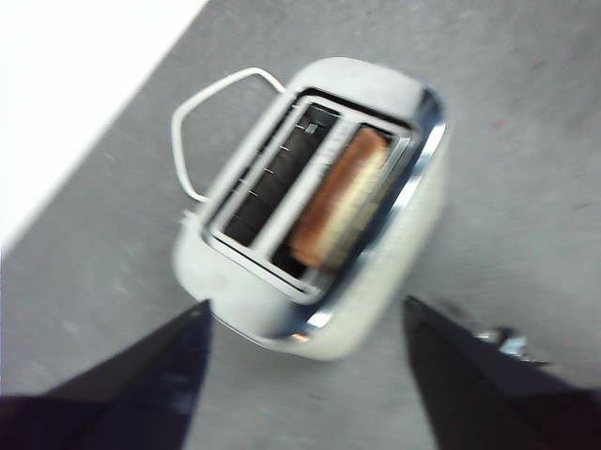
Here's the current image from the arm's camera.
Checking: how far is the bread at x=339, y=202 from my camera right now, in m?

0.32

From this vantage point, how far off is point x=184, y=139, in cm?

65

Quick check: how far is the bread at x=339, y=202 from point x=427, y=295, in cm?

21

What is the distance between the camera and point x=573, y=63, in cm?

52

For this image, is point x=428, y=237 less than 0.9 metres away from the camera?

yep

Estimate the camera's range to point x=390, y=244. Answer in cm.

35

